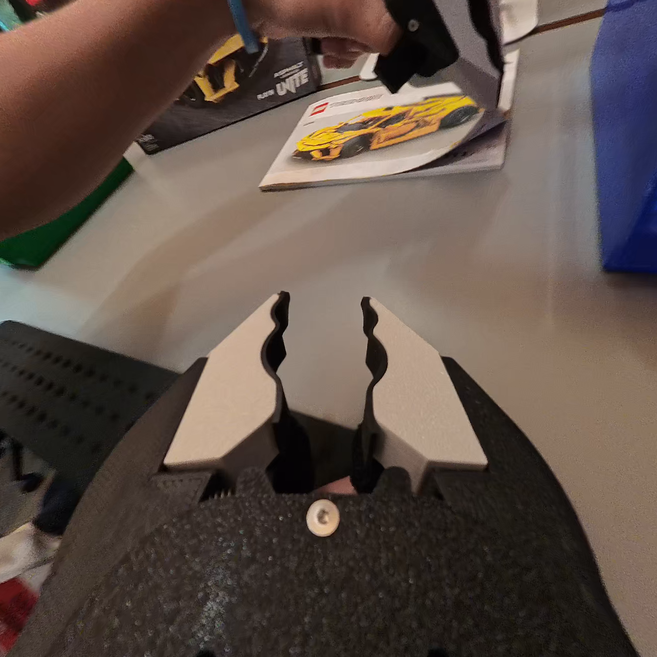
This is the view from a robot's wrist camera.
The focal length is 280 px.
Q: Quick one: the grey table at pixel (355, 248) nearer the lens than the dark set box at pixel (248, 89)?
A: yep
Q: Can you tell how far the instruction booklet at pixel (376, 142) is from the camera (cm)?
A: About 32.2 cm.
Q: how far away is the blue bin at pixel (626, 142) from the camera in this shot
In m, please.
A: The camera is 0.158 m from the blue bin at pixel (626, 142).
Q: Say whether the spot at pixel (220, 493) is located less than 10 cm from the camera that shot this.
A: yep
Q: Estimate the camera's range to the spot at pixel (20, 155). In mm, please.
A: Depth: 181 mm.
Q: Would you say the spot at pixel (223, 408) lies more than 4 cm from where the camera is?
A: yep
